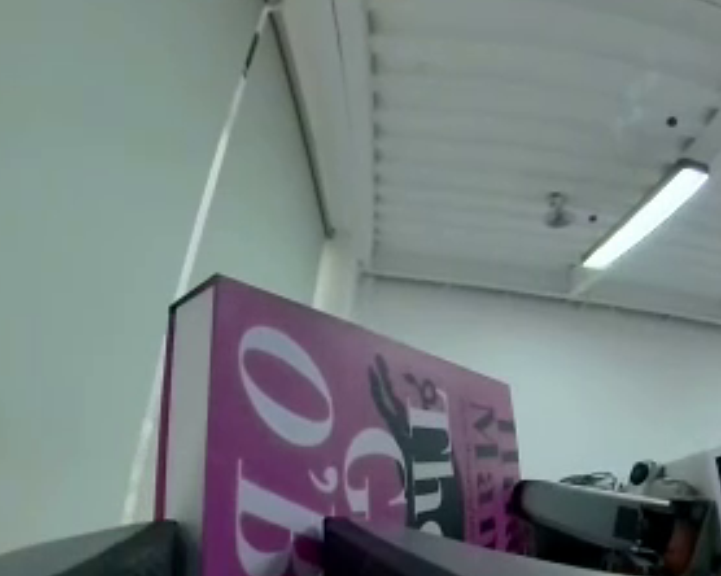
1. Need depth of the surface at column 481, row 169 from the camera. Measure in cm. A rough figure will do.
Roughly 254 cm.
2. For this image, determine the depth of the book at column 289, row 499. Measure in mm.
Depth: 91 mm.
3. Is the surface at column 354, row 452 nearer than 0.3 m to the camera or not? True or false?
True.
